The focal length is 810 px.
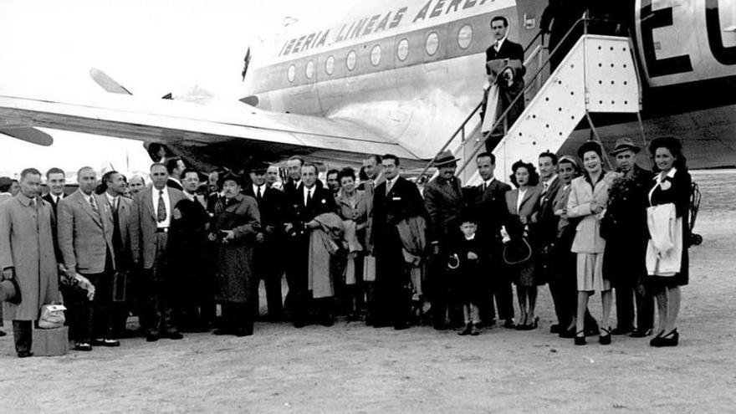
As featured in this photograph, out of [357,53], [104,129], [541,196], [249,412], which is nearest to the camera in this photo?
[249,412]

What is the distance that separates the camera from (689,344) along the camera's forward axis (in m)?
6.38

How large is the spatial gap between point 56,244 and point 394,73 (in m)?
8.00

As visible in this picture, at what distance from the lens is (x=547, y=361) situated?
597 centimetres

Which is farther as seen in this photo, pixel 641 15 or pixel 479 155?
pixel 641 15

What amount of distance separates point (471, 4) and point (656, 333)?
6837 mm

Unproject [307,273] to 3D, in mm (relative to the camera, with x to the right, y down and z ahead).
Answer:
(-632, 697, 8414)

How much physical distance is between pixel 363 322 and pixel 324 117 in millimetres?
8445

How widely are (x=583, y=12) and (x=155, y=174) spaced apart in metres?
5.58

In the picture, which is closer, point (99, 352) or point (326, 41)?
point (99, 352)

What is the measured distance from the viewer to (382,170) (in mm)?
8312

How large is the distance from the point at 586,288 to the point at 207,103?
926cm

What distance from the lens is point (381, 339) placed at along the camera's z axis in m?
7.22

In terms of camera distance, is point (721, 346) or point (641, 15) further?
point (641, 15)

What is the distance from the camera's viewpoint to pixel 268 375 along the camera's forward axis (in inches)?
228

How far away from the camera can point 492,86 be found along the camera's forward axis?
9.44m

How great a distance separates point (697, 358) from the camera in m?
5.84

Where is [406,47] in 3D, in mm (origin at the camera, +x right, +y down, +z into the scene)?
(639, -2682, 13555)

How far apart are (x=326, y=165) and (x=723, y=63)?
28.0ft

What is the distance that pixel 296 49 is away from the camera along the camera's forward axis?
17609 millimetres

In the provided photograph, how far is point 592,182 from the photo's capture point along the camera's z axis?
6.84m

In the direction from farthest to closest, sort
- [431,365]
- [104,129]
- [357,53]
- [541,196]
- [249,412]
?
[357,53] → [104,129] → [541,196] → [431,365] → [249,412]

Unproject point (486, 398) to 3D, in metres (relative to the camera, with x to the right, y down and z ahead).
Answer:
(0.72, 1.16, 4.89)
